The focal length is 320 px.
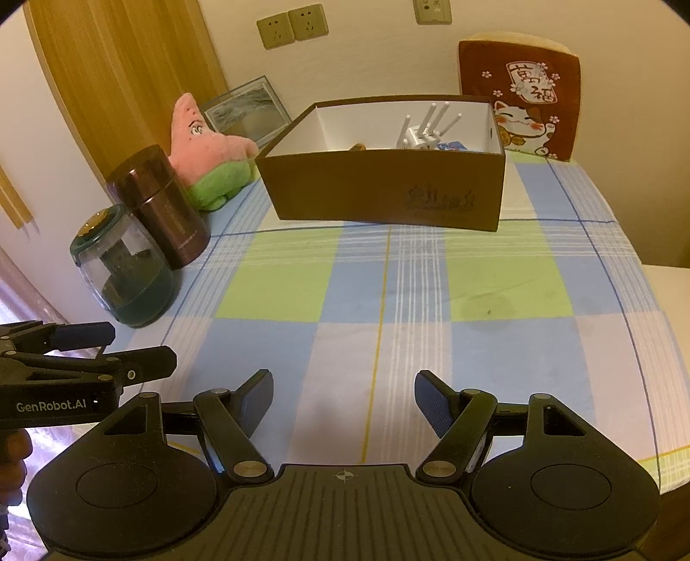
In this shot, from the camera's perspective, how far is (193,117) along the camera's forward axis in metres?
0.53

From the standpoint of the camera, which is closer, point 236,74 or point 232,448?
point 232,448

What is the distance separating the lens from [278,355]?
34.9 centimetres

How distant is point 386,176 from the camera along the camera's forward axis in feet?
1.28

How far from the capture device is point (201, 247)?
510 millimetres

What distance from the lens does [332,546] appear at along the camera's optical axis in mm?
39

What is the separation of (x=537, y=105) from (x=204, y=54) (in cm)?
76.9

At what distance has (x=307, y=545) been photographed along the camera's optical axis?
0.04 meters

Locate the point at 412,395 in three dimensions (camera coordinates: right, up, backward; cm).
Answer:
(6.6, -9.1, -28.9)

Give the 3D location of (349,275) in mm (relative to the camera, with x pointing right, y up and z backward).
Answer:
(8, 29, -406)

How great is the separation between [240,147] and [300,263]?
0.33 meters

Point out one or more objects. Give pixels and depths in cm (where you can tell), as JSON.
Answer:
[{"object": "maroon canister", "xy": [160, 207], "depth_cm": 41.8}, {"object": "brown cardboard box", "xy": [388, 190], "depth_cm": 40.7}, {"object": "dark green glass jar", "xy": [123, 268]}, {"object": "red cat cushion", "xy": [522, 95], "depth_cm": 43.0}]

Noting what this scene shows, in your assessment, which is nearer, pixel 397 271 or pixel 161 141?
pixel 397 271

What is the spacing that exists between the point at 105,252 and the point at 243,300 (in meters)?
0.20

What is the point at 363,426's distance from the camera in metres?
0.28

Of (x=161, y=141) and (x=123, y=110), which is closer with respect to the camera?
(x=123, y=110)

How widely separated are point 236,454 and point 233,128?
788 mm

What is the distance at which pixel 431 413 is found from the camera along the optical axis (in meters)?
0.11
